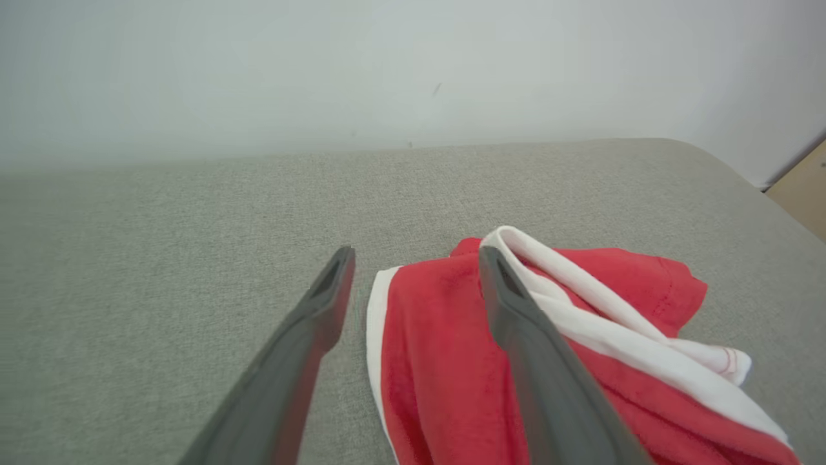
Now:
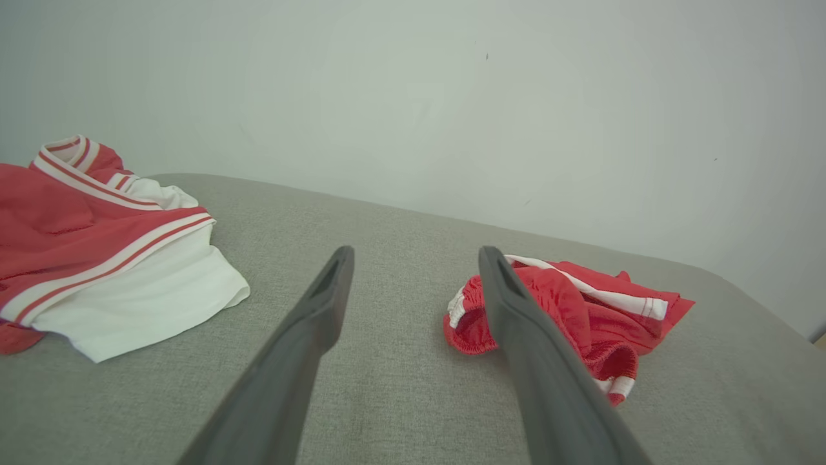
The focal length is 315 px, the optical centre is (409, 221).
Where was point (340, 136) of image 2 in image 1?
[78, 49]
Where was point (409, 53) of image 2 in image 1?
out of view
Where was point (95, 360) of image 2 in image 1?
out of view
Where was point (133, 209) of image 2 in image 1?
out of view
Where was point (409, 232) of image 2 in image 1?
[171, 248]
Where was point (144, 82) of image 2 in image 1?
out of view
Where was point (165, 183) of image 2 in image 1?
out of view
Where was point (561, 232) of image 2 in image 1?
[493, 129]
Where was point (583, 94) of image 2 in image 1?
out of view
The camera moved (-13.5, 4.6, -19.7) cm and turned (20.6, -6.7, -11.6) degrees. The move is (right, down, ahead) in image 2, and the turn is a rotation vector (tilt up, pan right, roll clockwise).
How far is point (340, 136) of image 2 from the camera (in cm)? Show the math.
Same point in image 1: (78, 49)
Lens distortion: too large to triangulate
Depth ~ 57.8 cm
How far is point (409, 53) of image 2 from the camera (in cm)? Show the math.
Same point in image 1: out of view, so can't triangulate
Depth ~ 52.7 cm
